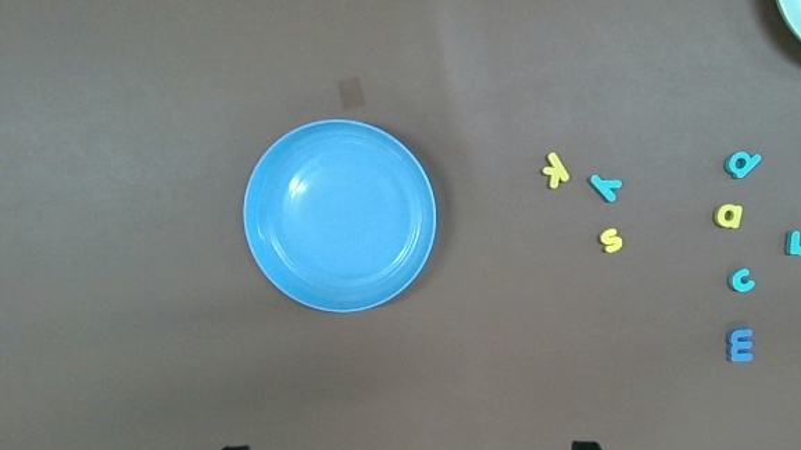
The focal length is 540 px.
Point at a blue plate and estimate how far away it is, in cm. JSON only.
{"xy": [340, 199], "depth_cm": 56.7}
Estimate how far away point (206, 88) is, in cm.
55.8
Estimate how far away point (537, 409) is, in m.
0.604
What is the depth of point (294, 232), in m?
0.571
